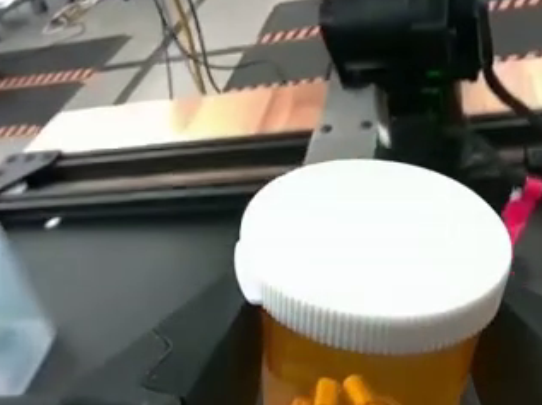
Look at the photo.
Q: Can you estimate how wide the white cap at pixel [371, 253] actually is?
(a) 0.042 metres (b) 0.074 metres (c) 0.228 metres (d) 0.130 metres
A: (a) 0.042 metres
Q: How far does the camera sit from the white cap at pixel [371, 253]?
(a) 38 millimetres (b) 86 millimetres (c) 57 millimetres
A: (b) 86 millimetres
